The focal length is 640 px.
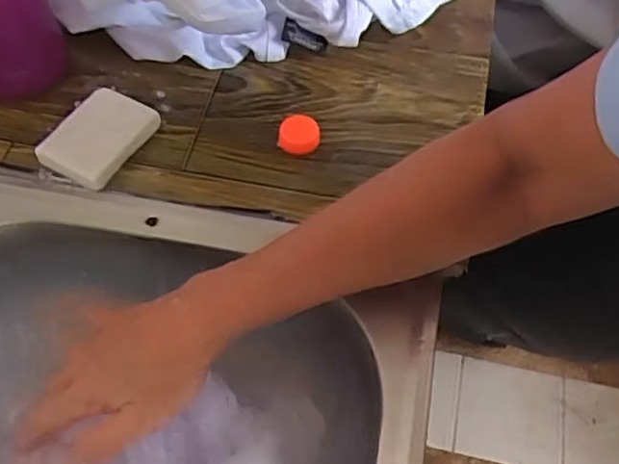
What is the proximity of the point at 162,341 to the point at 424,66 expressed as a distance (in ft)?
1.098

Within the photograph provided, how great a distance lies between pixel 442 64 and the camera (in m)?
0.560

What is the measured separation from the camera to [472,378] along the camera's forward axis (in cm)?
126.0

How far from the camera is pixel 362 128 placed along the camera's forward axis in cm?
51.3

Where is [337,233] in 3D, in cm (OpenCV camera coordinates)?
(1.6, 0.1, 37.4)

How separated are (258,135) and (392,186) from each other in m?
0.166

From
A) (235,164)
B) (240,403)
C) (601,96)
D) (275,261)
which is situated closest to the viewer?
(601,96)

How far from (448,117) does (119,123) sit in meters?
0.261

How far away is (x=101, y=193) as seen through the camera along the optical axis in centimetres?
46.8

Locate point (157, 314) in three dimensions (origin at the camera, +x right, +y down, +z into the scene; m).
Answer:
(-0.092, 0.050, 0.384)

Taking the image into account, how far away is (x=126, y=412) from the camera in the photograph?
0.365 meters

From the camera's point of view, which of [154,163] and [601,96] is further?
[154,163]

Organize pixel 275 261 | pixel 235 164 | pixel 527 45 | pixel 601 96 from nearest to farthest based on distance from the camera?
1. pixel 601 96
2. pixel 275 261
3. pixel 235 164
4. pixel 527 45

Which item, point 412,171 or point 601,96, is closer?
point 601,96

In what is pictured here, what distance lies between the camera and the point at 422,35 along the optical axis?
1.876ft

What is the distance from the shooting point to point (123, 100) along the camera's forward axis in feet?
1.629

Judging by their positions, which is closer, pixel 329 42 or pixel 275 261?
pixel 275 261

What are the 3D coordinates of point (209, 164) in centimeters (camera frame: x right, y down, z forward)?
(-7.7, -5.2, 48.9)

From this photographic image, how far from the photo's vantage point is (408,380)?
1.299 ft

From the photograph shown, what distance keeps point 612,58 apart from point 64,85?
425 millimetres

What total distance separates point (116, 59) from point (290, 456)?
358 millimetres

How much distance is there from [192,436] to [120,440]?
5.5cm

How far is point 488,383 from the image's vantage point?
49.40 inches
